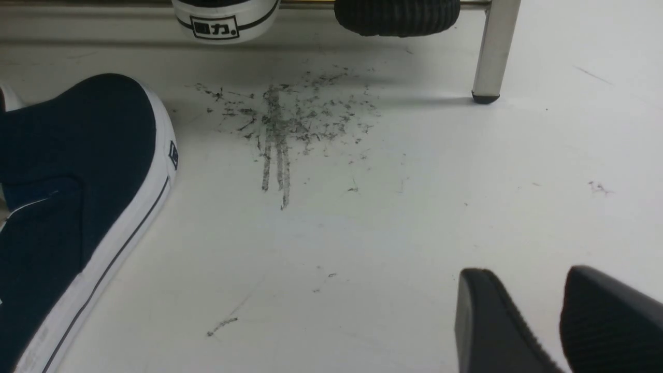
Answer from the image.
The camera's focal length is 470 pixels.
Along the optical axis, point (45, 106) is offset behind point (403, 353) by 0.06 m.
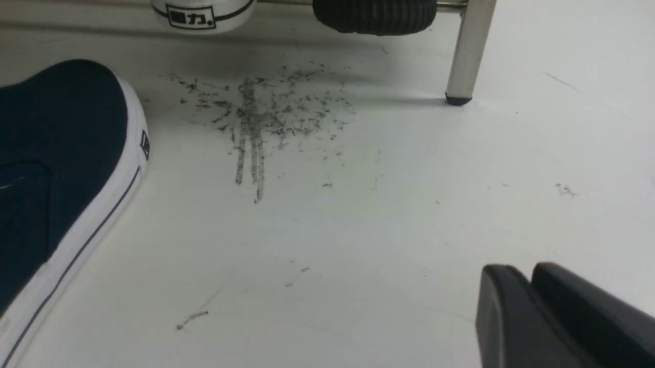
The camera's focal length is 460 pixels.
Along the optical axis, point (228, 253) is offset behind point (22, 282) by 0.06 m.
